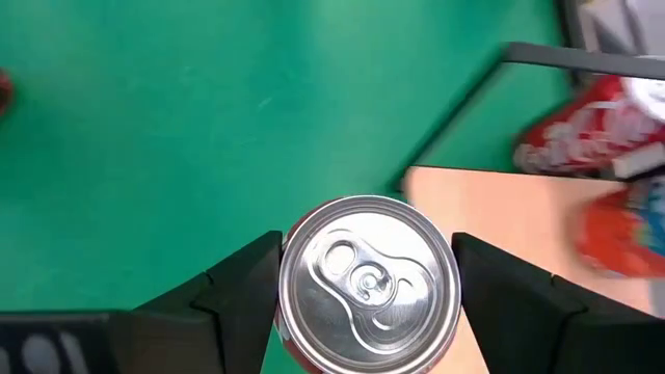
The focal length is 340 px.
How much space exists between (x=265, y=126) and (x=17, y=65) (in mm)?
229

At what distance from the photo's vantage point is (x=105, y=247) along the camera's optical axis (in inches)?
10.47

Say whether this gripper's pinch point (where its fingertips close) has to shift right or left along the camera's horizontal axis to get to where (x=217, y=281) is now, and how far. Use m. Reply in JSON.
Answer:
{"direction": "left", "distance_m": 0.036}

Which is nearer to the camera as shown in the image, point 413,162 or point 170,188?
point 413,162

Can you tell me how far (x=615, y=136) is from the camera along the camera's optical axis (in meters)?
0.24

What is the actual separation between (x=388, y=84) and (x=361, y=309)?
0.988 feet

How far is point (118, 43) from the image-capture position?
0.32m

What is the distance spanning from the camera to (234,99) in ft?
1.06

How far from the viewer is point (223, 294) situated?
0.213 feet

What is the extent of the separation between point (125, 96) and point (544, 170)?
394mm

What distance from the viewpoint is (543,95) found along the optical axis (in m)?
0.38

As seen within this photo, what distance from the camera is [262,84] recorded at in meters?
0.33

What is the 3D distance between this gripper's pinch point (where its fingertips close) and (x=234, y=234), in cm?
20.1

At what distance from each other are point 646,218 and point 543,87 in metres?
0.22

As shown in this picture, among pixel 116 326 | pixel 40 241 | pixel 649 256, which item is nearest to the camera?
pixel 116 326

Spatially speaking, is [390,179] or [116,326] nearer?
[116,326]

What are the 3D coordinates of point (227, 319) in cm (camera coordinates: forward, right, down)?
(6.4, -2.1, 2.5)

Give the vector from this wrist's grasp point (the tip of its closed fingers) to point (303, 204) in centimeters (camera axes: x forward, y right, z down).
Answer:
(19.2, -4.0, -0.5)

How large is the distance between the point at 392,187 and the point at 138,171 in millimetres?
226

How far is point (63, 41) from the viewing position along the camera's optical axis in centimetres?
31.5

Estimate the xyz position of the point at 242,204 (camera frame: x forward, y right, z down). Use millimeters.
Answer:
(293, -82, 13)

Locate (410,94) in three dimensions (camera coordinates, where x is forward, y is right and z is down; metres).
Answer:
(0.354, 0.078, -0.100)

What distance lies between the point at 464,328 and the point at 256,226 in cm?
18.1

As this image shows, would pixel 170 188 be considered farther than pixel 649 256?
Yes

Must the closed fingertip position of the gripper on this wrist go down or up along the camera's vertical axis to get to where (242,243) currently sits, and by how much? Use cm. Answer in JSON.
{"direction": "down", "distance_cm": 2.7}

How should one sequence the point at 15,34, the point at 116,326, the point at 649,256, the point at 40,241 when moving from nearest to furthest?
the point at 116,326 → the point at 649,256 → the point at 40,241 → the point at 15,34

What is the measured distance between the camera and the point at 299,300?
0.09 meters
